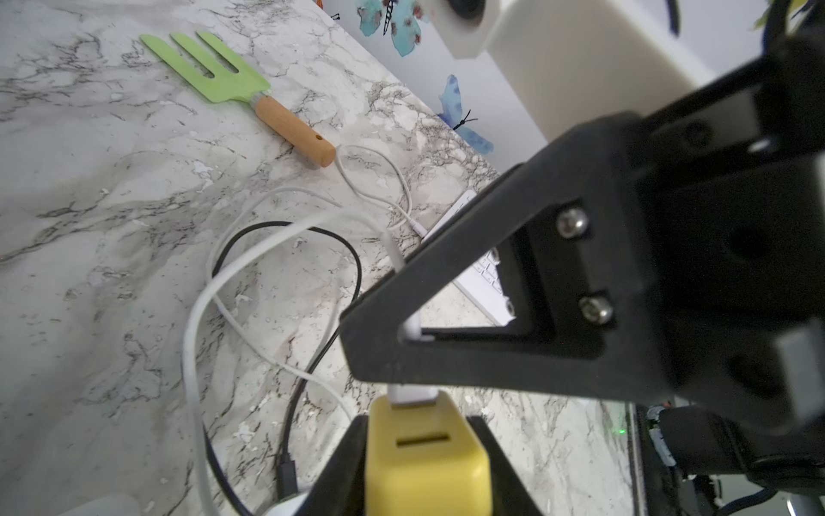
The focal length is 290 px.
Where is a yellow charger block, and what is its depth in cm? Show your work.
Pixel: (428, 463)
Edges: (366, 453), (486, 453)
Apparent size = 486 - 366 = 120 px
Actual size ≈ 2.7 cm
Distance from the camera = focal length · actual size / apparent size = 290 · 2.7 / 120 = 6.5 cm
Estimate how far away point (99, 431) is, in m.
0.142
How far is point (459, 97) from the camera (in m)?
0.528
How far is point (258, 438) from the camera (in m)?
0.171
